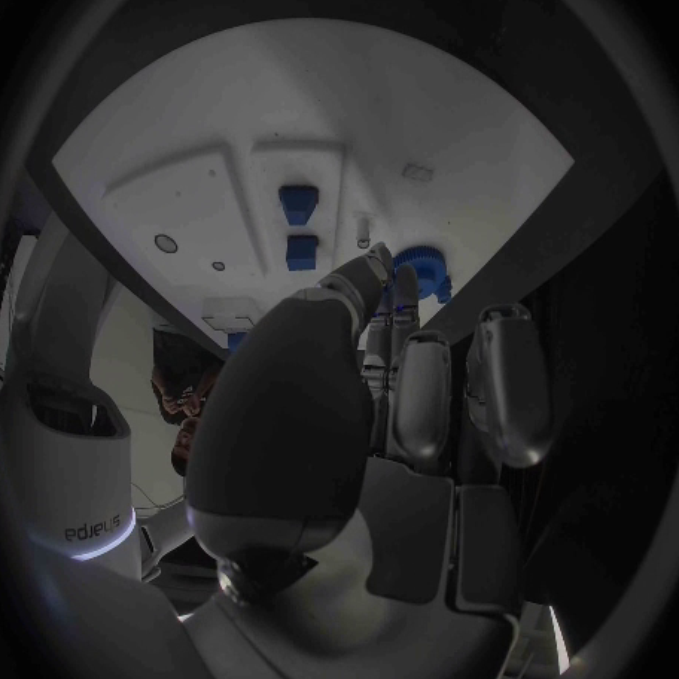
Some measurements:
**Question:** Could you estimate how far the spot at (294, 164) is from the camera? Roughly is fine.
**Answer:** 10 centimetres.

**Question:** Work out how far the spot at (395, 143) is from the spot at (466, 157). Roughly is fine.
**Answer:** 5 centimetres.

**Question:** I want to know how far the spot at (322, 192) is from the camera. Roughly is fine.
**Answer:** 11 centimetres.

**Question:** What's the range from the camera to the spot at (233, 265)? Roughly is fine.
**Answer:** 17 centimetres.

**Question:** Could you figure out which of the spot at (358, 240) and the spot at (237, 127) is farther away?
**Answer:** The spot at (358, 240).

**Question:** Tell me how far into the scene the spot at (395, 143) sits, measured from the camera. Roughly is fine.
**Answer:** 9 centimetres.

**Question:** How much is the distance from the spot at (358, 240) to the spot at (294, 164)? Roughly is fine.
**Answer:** 6 centimetres.

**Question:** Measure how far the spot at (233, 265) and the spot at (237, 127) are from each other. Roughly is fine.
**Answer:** 10 centimetres.

